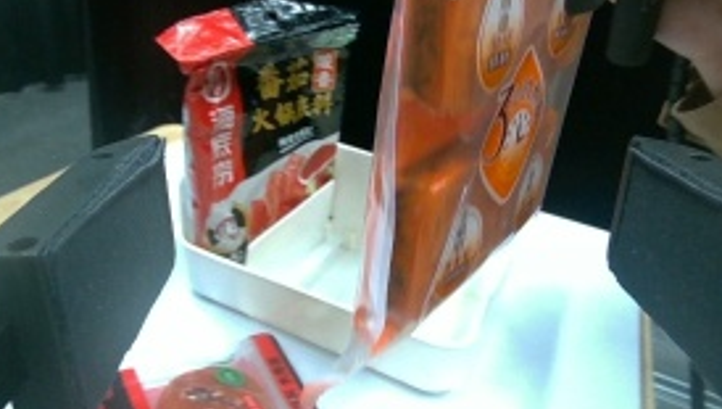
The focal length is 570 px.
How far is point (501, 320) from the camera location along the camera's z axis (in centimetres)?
44.7

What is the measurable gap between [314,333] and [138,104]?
1403 mm

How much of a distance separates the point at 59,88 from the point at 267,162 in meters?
2.548

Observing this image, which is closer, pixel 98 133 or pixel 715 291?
pixel 715 291

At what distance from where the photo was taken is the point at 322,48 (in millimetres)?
416

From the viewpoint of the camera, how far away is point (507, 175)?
0.716 feet

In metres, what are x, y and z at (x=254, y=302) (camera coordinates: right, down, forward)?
(-0.074, 0.067, 0.397)

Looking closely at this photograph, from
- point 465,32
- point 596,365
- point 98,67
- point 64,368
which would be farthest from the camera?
point 98,67

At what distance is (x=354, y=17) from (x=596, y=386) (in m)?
0.311

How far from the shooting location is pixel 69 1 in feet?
7.999

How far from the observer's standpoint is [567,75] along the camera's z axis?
0.803ft

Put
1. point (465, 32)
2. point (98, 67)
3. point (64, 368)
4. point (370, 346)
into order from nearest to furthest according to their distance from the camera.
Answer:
point (64, 368) → point (465, 32) → point (370, 346) → point (98, 67)

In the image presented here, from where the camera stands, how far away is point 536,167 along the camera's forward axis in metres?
0.251

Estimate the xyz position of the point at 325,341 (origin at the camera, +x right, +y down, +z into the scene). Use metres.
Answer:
(-0.024, 0.092, 0.384)

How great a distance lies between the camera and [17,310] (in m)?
0.065

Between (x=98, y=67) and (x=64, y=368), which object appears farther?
(x=98, y=67)

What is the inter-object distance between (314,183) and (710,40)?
284mm

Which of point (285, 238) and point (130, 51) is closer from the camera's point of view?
point (285, 238)

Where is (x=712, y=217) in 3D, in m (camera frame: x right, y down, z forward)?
(0.050, 0.002, 0.081)

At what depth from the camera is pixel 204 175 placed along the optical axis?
38.0cm

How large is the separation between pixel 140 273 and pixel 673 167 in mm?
83

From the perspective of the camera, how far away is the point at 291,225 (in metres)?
0.441

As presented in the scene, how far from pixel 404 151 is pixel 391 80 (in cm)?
2.1
